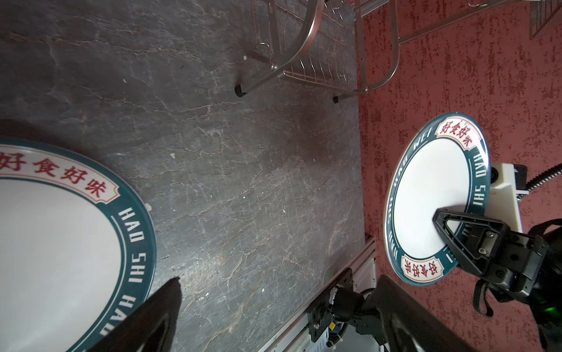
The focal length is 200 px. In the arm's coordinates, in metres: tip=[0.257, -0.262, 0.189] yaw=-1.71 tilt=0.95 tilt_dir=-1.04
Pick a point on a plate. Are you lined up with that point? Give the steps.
Plate: pixel (442, 174)
Spot straight below the gripper: (158, 232)
Error right in the picture ≈ 0.222 m
Error up in the picture ≈ 0.057 m
Picture right, in the arm's axes = (cos(yaw), sin(yaw)) = (cos(-1.71), sin(-1.71)) = (-0.139, -0.990)
Picture up, in the arm's axes = (-sin(yaw), cos(yaw)) = (0.990, -0.139)
Move = error right × picture right + error up × picture up = 0.222 × (-0.139, -0.990) + 0.057 × (0.990, -0.139) = (0.026, -0.228) m
New position = tip + move = (0.257, -0.262) + (0.026, -0.228) = (0.283, -0.490) m
Length of the move = √(0.026² + (-0.228)²) = 0.229 m
Lined up (within 0.02 m)? 0.229 ≥ 0.02, so no
